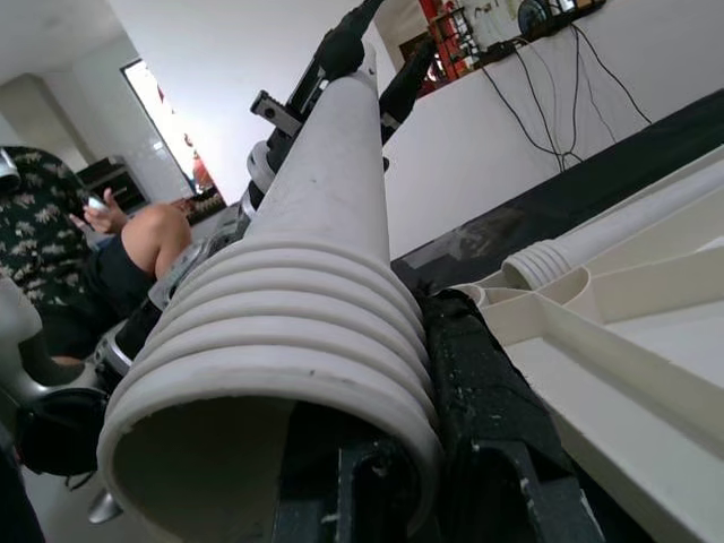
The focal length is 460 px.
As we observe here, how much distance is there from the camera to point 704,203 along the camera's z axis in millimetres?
318

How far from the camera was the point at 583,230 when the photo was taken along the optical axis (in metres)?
0.34

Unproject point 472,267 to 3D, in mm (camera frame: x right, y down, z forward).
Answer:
(110, 3, 477)

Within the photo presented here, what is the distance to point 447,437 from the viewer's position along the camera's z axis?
0.198 feet

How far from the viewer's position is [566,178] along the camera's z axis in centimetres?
60.0

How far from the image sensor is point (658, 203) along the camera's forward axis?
331mm

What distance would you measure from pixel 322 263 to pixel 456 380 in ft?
0.08

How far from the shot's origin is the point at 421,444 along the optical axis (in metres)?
0.06

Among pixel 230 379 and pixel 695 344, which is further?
pixel 695 344

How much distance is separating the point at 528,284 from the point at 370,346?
0.952ft

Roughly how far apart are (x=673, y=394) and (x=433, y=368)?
0.609 feet

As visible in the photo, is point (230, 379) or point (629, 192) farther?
point (629, 192)

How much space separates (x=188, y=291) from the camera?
7.2 cm

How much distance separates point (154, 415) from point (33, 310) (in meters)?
0.36

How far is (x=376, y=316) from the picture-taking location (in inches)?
2.64

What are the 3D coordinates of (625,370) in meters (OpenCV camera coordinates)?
(0.128, 0.053, 0.227)

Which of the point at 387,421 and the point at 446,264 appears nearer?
the point at 387,421
